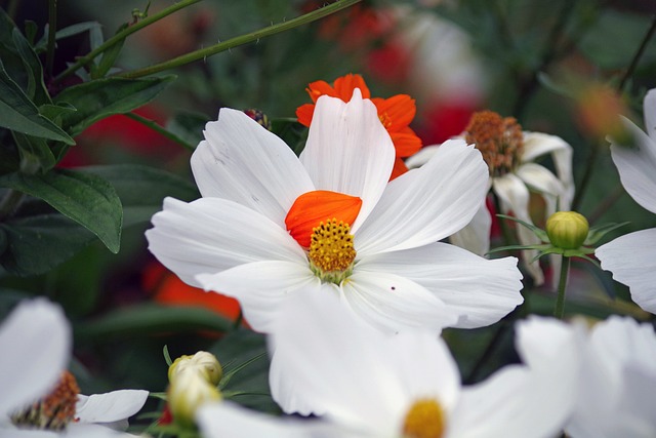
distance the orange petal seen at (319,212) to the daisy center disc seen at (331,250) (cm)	0.9
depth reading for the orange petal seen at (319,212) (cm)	28.9
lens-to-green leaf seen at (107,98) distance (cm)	30.3
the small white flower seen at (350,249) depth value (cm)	28.9
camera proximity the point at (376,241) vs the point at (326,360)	point at (326,360)
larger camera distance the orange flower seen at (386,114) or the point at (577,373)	orange flower seen at (386,114)
